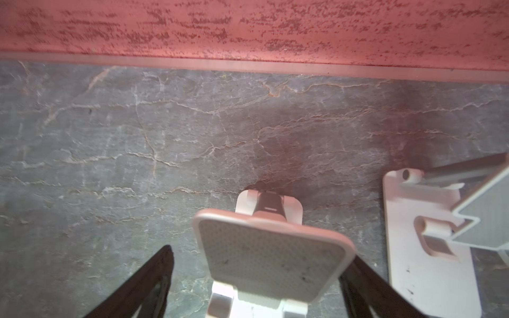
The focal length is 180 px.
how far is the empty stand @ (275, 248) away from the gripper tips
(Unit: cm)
That's about 2.7 cm.

